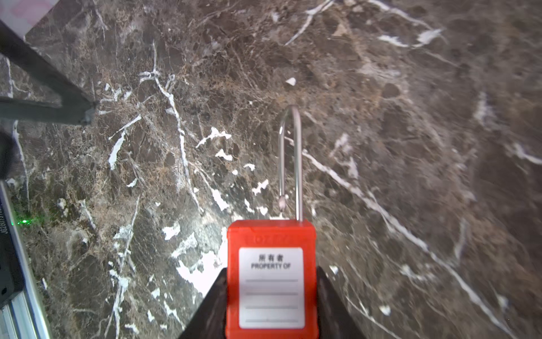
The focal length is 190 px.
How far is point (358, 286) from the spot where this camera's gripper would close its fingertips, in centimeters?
13.0

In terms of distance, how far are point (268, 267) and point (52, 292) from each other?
0.344 m

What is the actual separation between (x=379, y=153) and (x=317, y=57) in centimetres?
12.0

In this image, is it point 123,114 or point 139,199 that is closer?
point 139,199

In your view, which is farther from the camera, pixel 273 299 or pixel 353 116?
pixel 353 116

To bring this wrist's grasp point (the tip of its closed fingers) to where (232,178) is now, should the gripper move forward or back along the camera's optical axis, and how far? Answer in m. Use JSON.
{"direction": "forward", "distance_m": 0.121}

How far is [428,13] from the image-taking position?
196 mm

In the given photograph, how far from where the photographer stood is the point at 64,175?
0.266 meters

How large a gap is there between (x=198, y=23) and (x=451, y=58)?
0.292 metres

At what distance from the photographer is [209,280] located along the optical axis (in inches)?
8.15

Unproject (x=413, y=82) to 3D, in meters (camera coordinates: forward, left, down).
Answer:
(0.191, -0.145, -0.083)

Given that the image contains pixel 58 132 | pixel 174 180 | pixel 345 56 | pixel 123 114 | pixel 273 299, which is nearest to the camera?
pixel 273 299

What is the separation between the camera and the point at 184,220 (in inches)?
8.71

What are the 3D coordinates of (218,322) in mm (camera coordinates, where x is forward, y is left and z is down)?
(67, 18, 51)

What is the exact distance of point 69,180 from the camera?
263mm

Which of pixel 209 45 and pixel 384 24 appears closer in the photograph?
pixel 384 24

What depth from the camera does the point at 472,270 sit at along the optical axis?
16.3cm

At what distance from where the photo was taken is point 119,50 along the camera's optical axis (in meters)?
0.273

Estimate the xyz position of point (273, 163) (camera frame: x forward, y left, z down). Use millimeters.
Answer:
(208, -5, -7)

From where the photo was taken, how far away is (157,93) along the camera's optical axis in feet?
0.824

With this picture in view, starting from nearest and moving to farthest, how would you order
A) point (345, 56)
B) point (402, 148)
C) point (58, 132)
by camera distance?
1. point (402, 148)
2. point (345, 56)
3. point (58, 132)

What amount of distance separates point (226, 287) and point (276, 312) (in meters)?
0.023

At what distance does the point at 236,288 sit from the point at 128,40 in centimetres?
34.9

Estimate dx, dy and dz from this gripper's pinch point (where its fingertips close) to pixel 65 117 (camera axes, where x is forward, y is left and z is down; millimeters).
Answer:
(16, 118, -80)

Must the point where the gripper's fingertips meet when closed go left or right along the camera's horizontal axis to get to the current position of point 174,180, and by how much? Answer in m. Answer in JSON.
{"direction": "left", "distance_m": 0.114}

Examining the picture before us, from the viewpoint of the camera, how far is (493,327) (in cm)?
15.6

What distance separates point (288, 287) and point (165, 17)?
1.124 ft
